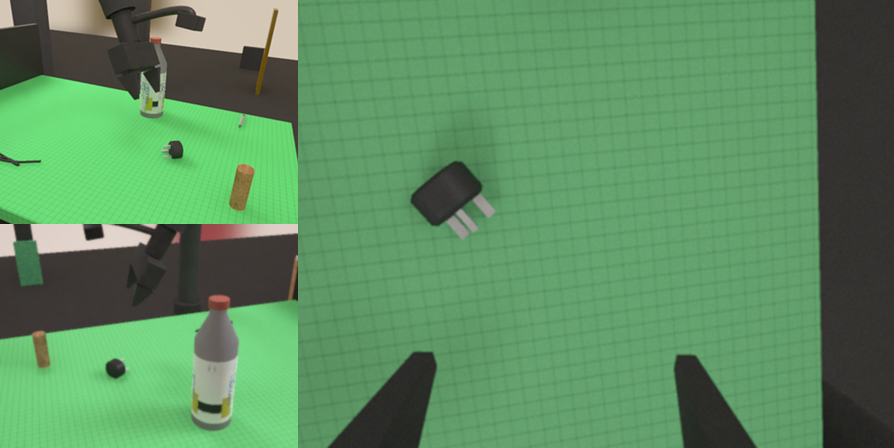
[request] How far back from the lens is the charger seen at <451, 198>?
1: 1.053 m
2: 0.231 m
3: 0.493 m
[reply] 2: 0.231 m
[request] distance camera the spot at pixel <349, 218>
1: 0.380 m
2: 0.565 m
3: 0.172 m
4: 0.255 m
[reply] 4: 0.255 m
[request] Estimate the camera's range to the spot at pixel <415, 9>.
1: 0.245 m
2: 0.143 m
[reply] 1: 0.245 m
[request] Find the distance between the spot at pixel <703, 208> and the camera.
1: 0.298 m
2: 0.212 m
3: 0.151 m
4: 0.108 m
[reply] 1: 0.298 m
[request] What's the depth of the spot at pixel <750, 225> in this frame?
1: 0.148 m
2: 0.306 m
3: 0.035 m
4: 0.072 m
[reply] 2: 0.306 m
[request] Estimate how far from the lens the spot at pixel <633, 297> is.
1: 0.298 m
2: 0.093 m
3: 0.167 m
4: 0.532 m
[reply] 1: 0.298 m
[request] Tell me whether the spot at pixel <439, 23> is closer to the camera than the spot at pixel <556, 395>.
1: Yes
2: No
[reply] 1: Yes
